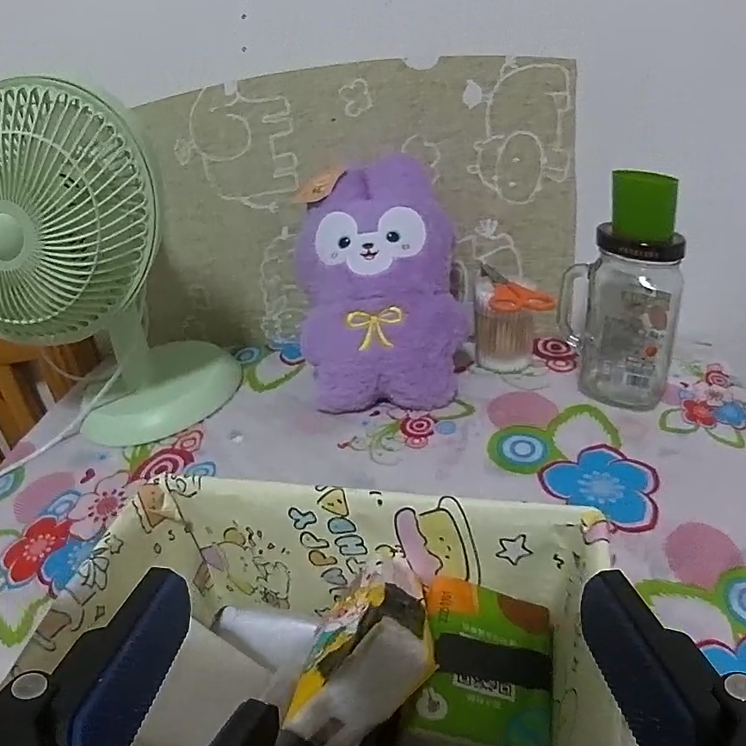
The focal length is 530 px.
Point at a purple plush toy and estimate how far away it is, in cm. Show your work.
Position in the image: (379, 290)
Edge pixels: (304, 288), (452, 279)
Size in pixels = √((452 − 304)² + (288 − 279)²) = 148 px
Real size ≈ 12.0 cm
Depth = focal length × real size / size in pixels = 530 × 12.0 / 148 = 43.0 cm
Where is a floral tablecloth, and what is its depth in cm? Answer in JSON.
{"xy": [594, 482], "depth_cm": 33.5}
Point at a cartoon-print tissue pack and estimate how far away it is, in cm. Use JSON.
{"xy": [362, 657], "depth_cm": 14.5}
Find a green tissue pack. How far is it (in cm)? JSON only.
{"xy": [488, 687], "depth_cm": 16.3}
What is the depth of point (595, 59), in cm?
35.8
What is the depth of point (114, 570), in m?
0.191
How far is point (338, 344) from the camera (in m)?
0.406
